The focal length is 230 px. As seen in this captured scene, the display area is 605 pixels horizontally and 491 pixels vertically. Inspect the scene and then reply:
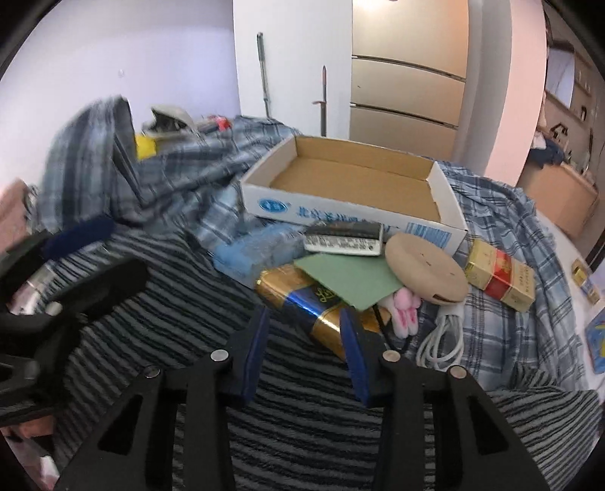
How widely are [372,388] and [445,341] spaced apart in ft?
0.432

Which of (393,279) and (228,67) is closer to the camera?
(393,279)

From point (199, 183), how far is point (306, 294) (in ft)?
0.779

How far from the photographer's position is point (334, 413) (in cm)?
10.3

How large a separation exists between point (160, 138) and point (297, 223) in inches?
14.95

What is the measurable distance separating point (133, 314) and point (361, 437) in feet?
0.539

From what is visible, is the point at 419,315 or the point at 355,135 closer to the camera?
the point at 419,315

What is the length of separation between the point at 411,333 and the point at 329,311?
0.076m

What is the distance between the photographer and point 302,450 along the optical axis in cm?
8.7

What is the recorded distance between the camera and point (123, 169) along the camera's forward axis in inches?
7.82

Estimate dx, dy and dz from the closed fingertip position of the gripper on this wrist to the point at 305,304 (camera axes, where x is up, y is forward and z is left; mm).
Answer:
(5, 7, -1)

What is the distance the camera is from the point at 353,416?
10.1 cm

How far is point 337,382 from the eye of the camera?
0.384 ft

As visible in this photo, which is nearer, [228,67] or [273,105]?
[273,105]

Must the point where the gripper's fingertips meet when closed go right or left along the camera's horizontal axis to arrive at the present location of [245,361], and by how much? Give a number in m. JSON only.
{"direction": "left", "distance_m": 0.022}

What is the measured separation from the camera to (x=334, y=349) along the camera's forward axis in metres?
0.125

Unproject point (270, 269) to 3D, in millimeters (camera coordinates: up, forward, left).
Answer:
(-12, 165, 22)

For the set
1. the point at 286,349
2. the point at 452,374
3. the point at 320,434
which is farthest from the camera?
the point at 286,349

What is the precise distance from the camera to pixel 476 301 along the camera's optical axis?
0.176 meters

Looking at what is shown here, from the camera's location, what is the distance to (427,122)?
0.822 metres

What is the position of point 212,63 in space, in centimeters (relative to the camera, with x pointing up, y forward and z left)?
(262.3, 224.4, 123.6)

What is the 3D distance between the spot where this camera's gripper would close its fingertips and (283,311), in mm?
22

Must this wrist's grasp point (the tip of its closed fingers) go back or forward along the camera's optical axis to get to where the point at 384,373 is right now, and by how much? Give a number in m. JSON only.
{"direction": "back", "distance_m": 0.059}

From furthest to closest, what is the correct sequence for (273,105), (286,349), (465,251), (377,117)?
(273,105) → (377,117) → (465,251) → (286,349)

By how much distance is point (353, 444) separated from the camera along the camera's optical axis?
88mm

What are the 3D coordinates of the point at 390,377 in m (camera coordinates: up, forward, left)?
(-0.043, 0.067, -0.030)

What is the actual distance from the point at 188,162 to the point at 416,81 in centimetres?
98.8
